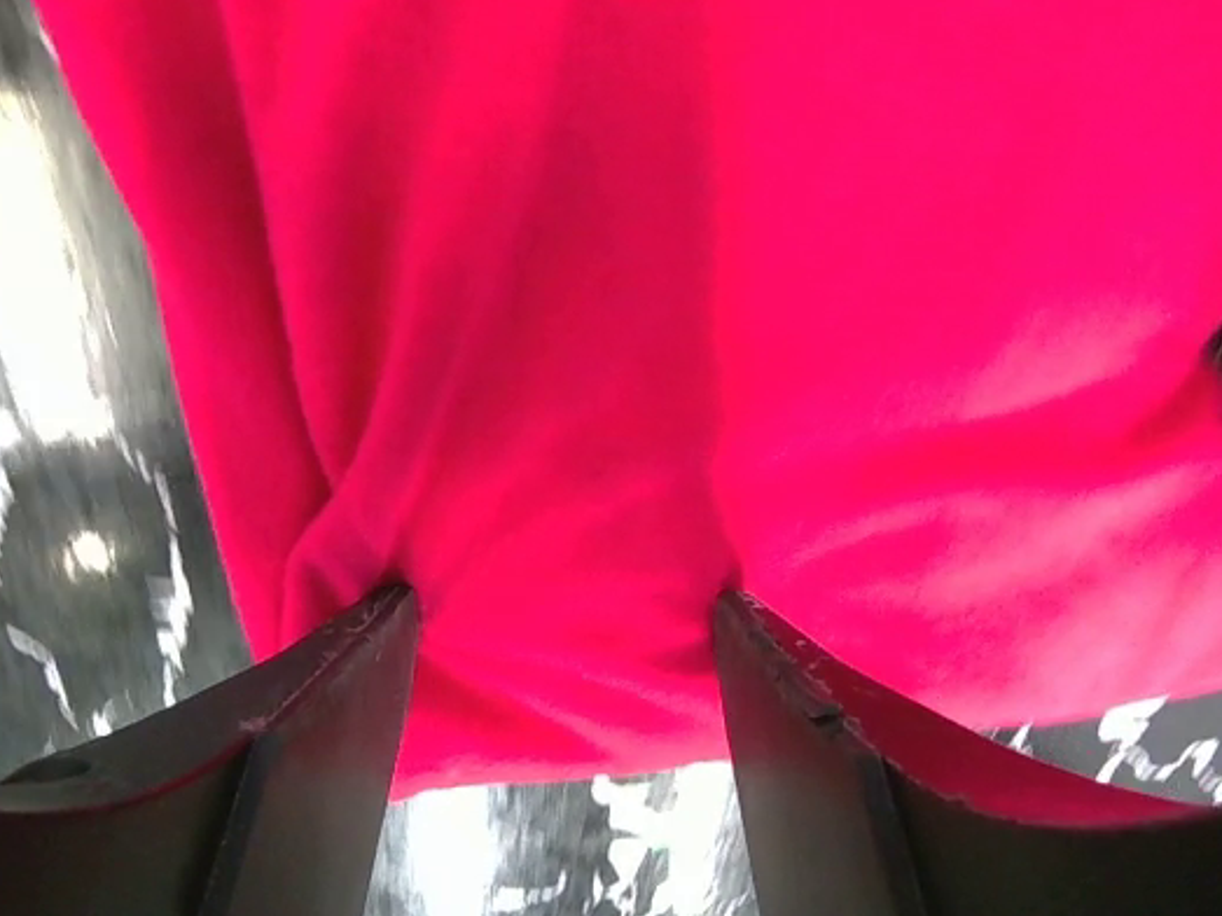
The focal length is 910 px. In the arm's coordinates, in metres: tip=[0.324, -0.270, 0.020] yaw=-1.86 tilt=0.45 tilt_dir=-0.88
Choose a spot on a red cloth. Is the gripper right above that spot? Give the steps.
Red cloth: at (613, 276)
Spot straight below the gripper: (555, 619)
Gap right in the image ≈ 0.008 m
Gap up in the image ≈ 0.056 m
Image right, in the arm's axes = (cos(yaw), sin(yaw)) = (cos(-1.86), sin(-1.86)) = (-0.285, -0.958)
Image up, in the arm's axes = (-sin(yaw), cos(yaw)) = (0.958, -0.285)
Move = gap right × image right + gap up × image up = 0.008 × (-0.285, -0.958) + 0.056 × (0.958, -0.285) = (0.051, -0.024) m
New position = tip + move = (0.324, -0.270) + (0.051, -0.024) = (0.375, -0.294) m
Length of the move = √(0.051² + (-0.024)²) = 0.056 m
Lined up (within 0.02 m)? 0.056 ≥ 0.02, so no
